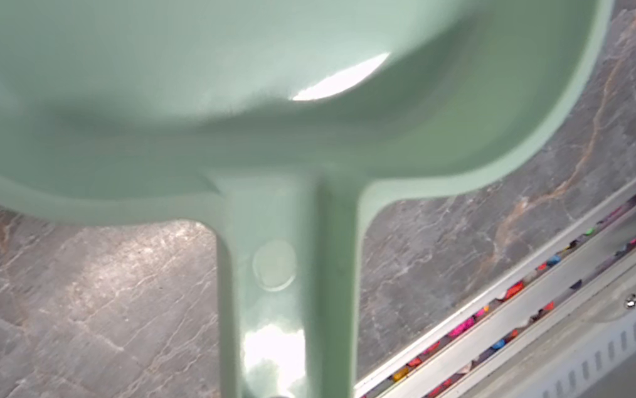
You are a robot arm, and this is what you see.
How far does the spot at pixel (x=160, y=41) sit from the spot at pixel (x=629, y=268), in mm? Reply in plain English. distance from the spot at pixel (x=629, y=268) to the spot at pixel (x=160, y=41) is roughly 332 millimetres
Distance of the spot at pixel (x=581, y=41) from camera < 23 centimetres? Yes.
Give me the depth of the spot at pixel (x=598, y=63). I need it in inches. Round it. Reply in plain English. The estimated depth of the spot at pixel (x=598, y=63) from the camera is 10 inches.
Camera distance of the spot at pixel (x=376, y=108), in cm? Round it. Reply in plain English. The z-distance from the camera to the spot at pixel (x=376, y=108) is 11 centimetres.
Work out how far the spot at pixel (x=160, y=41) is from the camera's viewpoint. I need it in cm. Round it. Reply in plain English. The camera sees the spot at pixel (x=160, y=41) at a depth of 9 centimetres.
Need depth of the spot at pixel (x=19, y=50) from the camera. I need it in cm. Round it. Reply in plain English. Measured from the camera, the spot at pixel (x=19, y=50) is 8 centimetres away.
